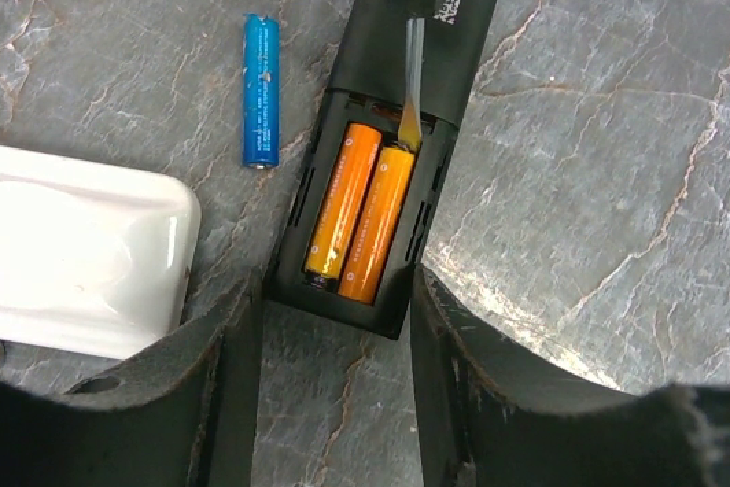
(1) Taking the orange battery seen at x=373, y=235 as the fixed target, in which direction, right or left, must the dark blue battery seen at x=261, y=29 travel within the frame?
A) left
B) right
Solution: B
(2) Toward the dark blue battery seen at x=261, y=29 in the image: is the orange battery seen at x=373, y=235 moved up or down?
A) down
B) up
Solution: B
